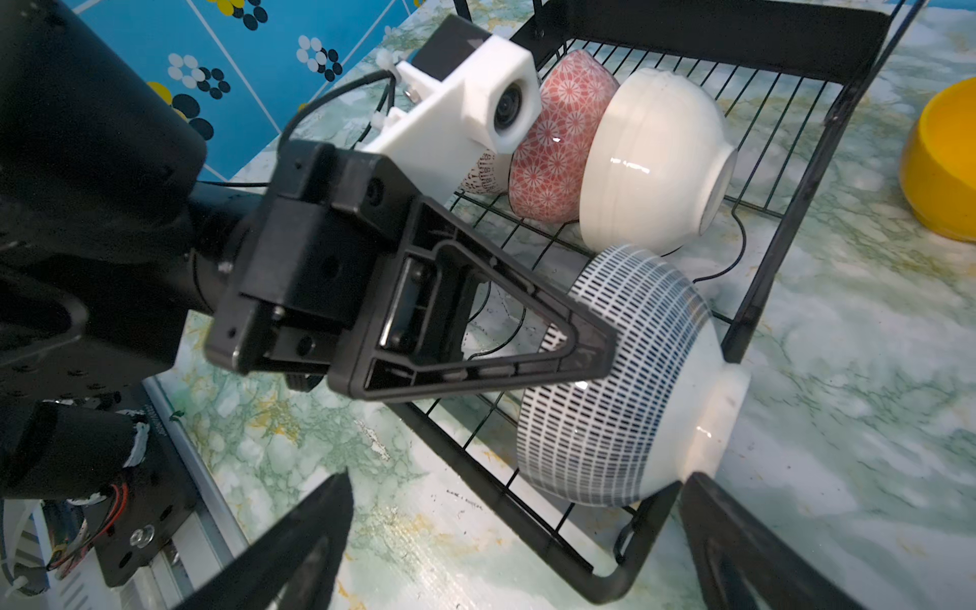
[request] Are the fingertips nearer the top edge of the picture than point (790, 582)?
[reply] yes
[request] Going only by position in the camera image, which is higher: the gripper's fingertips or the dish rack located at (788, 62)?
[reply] the dish rack located at (788, 62)
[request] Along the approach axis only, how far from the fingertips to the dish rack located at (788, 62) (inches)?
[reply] 11.5
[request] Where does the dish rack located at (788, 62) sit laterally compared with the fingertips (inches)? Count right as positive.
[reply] 9.6
